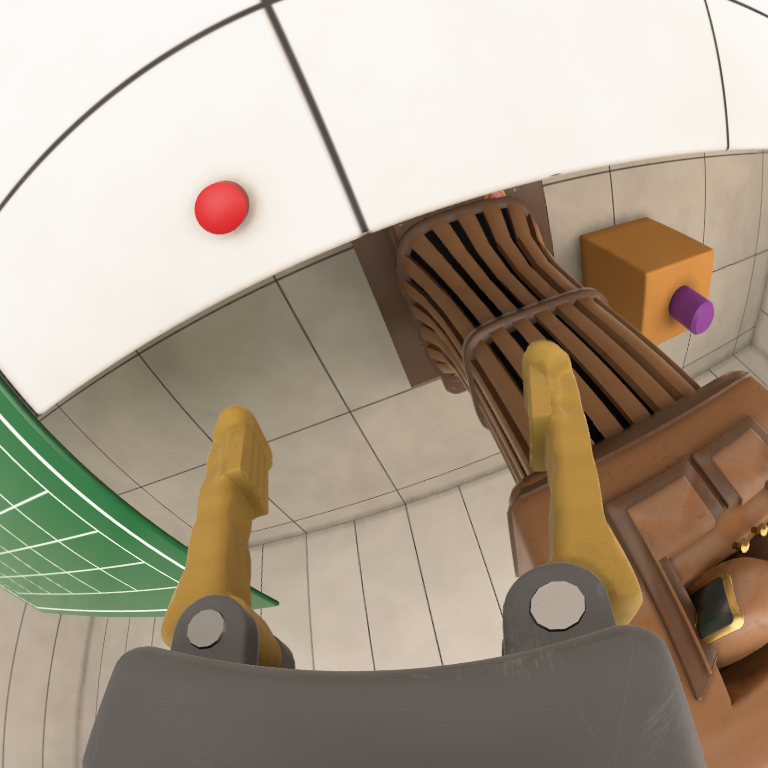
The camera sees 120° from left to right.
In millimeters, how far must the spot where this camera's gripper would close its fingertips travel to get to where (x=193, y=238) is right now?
111

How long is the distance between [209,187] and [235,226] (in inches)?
0.79

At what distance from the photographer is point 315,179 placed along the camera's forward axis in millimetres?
132

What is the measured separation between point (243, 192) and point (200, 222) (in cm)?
2.1

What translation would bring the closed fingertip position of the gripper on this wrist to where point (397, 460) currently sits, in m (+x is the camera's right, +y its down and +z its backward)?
(0.051, 0.286, -1.250)

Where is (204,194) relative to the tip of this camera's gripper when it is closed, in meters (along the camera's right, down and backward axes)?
(-0.072, -0.082, 0.017)

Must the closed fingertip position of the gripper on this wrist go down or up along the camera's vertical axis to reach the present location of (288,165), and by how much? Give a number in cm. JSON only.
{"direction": "up", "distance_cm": 9.6}

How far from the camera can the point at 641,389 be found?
33.0 cm

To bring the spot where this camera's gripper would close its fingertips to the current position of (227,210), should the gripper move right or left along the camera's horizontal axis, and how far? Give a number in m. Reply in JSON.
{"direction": "left", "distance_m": 0.063}

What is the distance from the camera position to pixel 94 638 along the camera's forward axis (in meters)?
1.377

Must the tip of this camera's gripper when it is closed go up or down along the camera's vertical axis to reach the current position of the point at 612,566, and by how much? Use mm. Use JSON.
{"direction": "down", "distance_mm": 24}

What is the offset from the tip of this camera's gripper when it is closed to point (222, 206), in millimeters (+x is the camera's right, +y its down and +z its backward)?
(-64, -77, 13)

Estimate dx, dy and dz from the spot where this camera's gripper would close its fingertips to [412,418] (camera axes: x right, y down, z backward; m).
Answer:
(0.097, 0.111, -1.124)

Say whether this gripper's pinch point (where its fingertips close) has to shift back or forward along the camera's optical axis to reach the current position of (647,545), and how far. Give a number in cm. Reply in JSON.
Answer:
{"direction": "forward", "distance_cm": 6.8}

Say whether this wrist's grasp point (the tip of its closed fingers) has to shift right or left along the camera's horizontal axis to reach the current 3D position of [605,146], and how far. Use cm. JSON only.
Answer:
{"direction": "right", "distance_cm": 10.9}

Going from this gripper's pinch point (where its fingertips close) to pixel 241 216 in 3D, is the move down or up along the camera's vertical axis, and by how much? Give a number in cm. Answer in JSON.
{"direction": "up", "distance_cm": 7.5}

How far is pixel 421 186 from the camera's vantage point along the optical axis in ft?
0.459

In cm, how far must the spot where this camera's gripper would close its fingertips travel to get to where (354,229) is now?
7.7

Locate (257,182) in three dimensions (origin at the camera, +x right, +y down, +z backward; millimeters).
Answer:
(-52, -82, -128)
